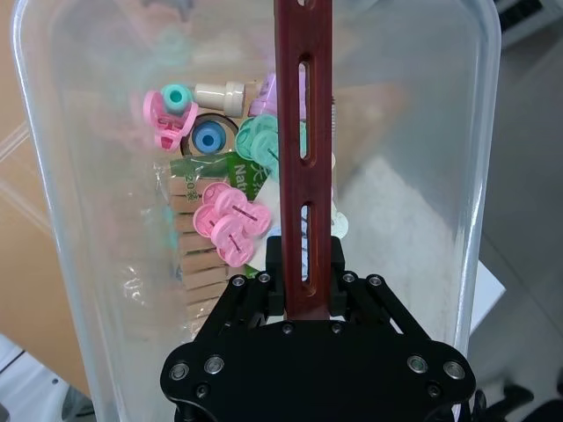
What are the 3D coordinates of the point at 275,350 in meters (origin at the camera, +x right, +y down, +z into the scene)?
(-0.001, 0.046, 0.114)

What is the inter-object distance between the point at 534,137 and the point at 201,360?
1.441m

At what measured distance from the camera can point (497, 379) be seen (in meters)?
1.222

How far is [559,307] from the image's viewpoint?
1.240 metres

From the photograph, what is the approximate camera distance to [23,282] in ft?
1.476

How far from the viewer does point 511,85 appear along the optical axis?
3.806ft

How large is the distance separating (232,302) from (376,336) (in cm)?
5.8

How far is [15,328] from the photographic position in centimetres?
45.0

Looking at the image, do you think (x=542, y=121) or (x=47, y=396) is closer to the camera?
(x=47, y=396)

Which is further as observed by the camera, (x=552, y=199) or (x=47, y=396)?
(x=552, y=199)

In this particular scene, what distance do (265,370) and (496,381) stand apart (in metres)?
1.471

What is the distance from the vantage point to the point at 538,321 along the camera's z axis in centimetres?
122.9

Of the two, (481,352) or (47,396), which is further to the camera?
(481,352)

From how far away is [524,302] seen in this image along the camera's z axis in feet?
3.982

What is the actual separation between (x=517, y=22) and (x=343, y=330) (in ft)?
4.692

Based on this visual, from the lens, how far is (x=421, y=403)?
96 mm

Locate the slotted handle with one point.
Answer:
(303,132)

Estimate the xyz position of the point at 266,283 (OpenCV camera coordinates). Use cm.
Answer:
(-0.6, 3.1, 15.1)
